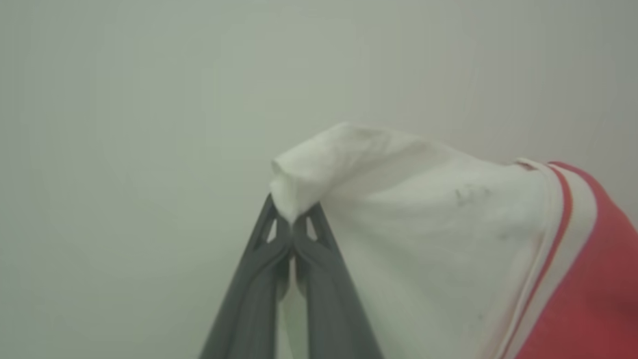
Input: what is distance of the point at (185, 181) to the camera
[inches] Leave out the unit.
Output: 9.6
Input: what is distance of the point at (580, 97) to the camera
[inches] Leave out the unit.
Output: 10.2
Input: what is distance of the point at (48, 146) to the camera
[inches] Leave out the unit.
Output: 9.2
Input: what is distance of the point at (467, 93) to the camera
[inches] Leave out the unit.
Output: 9.6
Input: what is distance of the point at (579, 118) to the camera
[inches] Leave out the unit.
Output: 10.1
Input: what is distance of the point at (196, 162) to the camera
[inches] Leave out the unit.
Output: 9.5
